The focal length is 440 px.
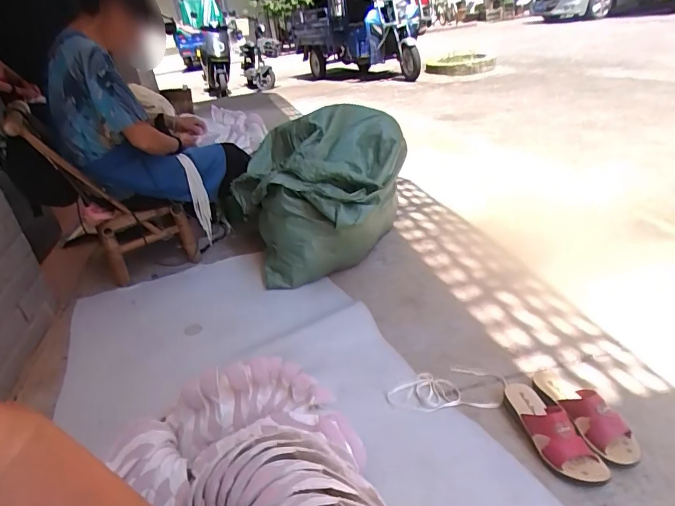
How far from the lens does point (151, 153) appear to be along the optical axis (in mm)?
1308

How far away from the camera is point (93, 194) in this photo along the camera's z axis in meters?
1.318

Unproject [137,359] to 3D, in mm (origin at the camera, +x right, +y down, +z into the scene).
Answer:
(-589, 313, 1279)

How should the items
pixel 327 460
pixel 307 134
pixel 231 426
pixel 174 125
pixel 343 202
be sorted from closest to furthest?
pixel 327 460, pixel 231 426, pixel 343 202, pixel 307 134, pixel 174 125

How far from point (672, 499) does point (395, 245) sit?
100.6 cm

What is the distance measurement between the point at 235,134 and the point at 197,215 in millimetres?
307

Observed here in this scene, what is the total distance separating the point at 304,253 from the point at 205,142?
554 mm

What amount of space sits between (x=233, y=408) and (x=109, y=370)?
0.676 m

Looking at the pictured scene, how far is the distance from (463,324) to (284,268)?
54.2 cm

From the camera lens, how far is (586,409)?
84.7 cm

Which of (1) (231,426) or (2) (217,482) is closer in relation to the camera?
(2) (217,482)

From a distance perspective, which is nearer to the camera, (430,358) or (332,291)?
(430,358)

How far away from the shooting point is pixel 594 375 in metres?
1.004

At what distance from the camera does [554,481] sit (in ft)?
2.561

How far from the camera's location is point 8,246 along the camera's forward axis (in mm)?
1102

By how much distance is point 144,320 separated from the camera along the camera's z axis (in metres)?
1.337

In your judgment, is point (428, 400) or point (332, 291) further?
point (332, 291)

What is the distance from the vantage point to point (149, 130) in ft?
4.192

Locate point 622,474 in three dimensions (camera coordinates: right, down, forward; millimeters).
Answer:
(496, 388, 790)

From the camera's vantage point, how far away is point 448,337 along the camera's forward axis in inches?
44.98

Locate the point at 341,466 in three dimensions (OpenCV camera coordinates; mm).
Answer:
(5, 276, 573)

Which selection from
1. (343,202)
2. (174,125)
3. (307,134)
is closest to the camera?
(343,202)

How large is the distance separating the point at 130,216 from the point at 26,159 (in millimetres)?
345
